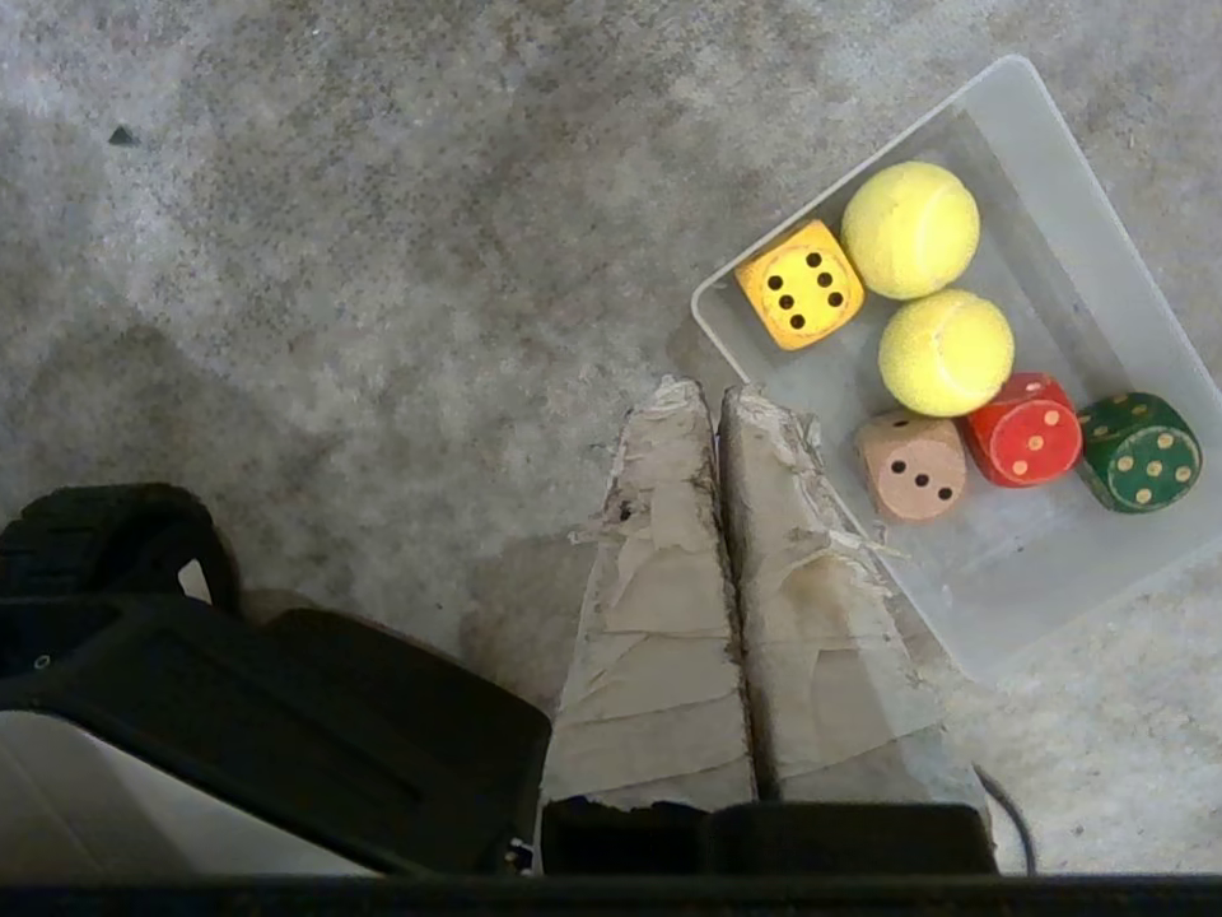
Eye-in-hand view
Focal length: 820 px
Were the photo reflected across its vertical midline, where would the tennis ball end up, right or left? Left
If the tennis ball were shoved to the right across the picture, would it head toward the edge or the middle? The edge
